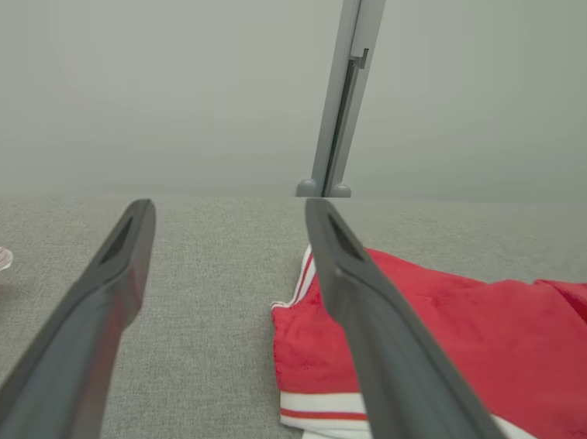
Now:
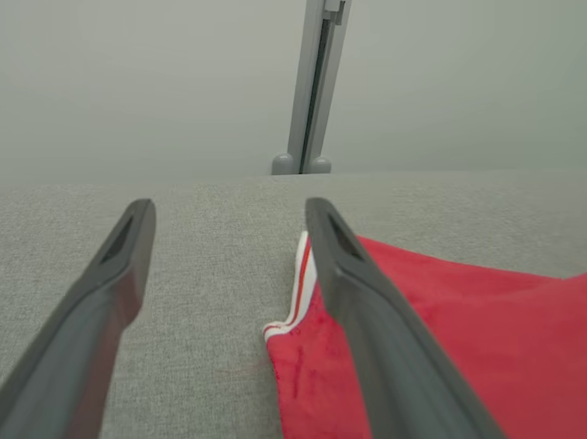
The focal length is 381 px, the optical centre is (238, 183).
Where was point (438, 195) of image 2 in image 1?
[440, 220]
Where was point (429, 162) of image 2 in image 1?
[443, 193]
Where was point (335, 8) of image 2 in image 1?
[359, 54]
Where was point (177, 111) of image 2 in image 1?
[216, 138]
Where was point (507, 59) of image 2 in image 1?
[516, 103]
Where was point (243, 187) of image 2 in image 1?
[276, 205]
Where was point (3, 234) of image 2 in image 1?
[93, 231]
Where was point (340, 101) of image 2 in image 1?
[361, 134]
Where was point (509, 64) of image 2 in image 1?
[518, 108]
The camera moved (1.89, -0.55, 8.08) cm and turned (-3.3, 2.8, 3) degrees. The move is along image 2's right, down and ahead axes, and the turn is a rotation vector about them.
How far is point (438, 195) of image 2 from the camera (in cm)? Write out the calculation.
In image 1: (440, 220)
Lens distortion: small
Without the rotation = (440, 220) rotated by (3.3, -2.8, -3) degrees = (417, 187)
Parallax in x = 417 - 438 = -21 px
Pixels from centre = 417 - 238 = 179 px
Depth = (focal length * move right - pixels from centre * move ahead) / parallax = (381 * 1.89 - 179 * 8.08) / (-21) = (720.09 - 1446.32) / (-21) = -726.23 / (-21) = 34.6 cm
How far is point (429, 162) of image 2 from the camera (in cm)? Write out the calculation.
In image 1: (443, 193)
Lens distortion: small
Without the rotation = (443, 193) rotated by (3.3, -2.8, -3) degrees = (419, 161)
Parallax in x = 419 - 429 = -10 px
Pixels from centre = 419 - 238 = 181 px
Depth = (focal length * move right - pixels from centre * move ahead) / parallax = (381 * 1.89 - 181 * 8.08) / (-10) = (720.09 - 1462.48) / (-10) = -742.39 / (-10) = 74.2 cm
